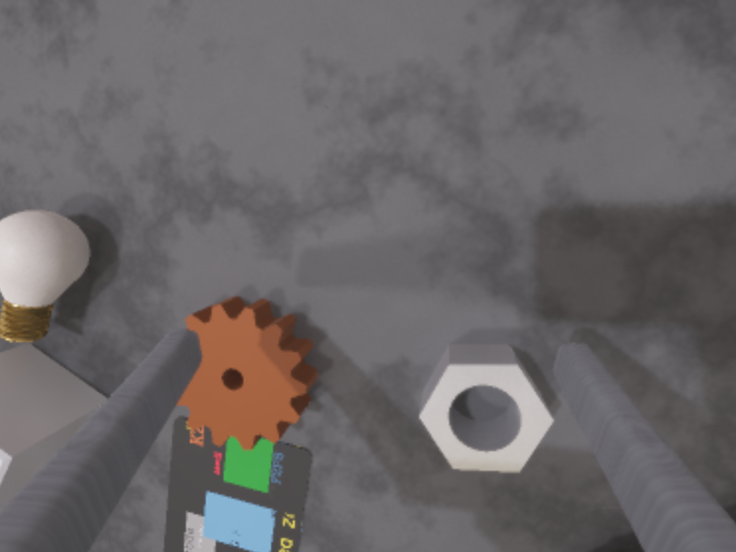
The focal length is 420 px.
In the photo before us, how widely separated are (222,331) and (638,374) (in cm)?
12.9

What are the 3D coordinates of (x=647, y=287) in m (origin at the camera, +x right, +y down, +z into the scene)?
(0.082, 0.003, 0.121)

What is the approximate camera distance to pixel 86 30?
13.9cm

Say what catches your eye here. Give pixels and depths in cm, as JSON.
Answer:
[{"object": "nut", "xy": [487, 436], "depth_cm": 12.9}, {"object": "bulb", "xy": [32, 268], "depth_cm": 13.1}, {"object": "card", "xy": [232, 531], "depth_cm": 16.4}, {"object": "gear", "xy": [260, 368], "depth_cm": 13.6}]

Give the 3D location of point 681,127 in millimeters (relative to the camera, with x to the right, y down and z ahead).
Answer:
(86, -41, 112)

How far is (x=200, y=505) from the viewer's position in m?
0.17

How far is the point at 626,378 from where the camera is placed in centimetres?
12.7

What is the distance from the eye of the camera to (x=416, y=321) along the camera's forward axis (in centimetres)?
13.6

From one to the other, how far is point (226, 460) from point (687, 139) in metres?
0.18

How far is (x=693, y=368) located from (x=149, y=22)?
0.655 ft

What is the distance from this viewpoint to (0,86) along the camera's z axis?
149 millimetres

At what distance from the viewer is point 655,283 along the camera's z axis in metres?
0.12

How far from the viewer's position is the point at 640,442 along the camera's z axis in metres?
0.07

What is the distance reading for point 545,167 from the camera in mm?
120
